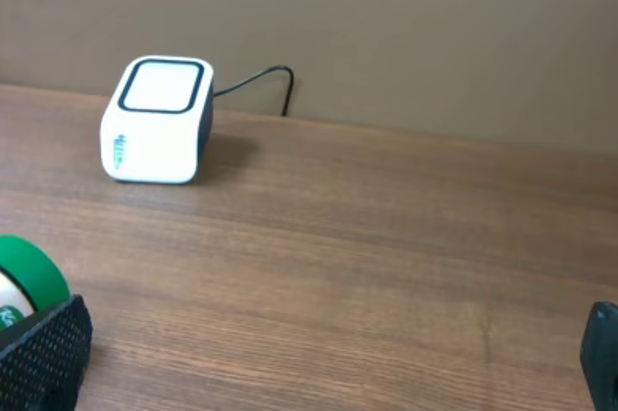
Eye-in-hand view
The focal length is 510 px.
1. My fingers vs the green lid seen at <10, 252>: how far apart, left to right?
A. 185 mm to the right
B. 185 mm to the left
B.
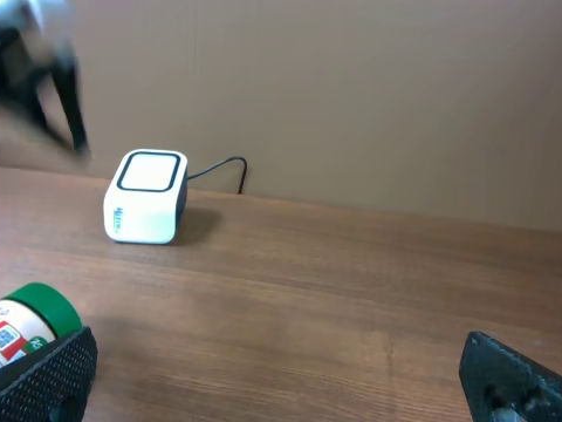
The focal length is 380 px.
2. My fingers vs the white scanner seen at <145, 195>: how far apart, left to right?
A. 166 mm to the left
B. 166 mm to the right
A.
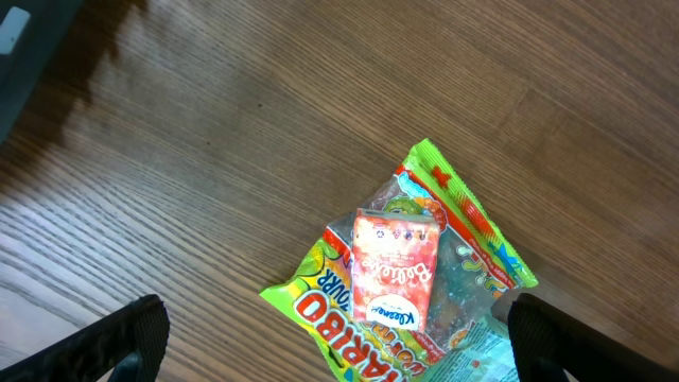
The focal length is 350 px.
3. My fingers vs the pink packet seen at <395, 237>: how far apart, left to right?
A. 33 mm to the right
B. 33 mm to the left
A.
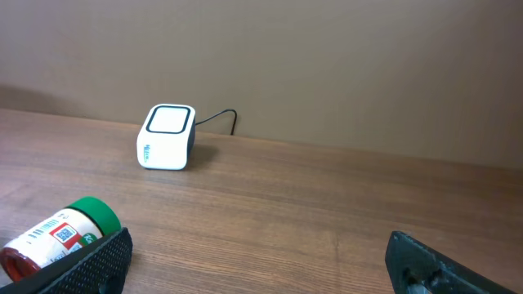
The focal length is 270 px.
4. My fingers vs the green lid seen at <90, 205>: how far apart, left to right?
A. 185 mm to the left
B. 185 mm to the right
A.
